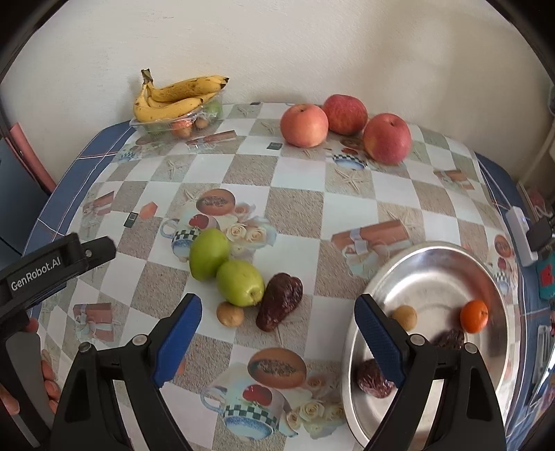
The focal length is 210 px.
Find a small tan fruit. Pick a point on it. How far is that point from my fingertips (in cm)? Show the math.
Where the fingertips would meet: pixel (278, 297), depth ~ 12.9 cm
Small tan fruit: pixel (230, 313), depth ~ 17.6 cm
Forward = object depth - fingertip depth = 17.6 - 12.9 = 4.7 cm
Right of the fingertips ~ -4.1 cm
Down from the fingertips ~ 2.9 cm
Straight-line distance = sqrt(forward**2 + right**2 + down**2) = sqrt(4.7**2 + (-4.1)**2 + 2.9**2) = 6.9 cm
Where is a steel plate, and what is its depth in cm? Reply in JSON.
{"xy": [433, 264], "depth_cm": 18.8}
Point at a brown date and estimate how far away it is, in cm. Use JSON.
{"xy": [281, 312], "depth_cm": 17.4}
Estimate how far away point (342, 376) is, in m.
0.134
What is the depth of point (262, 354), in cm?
17.5
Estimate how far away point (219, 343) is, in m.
0.180
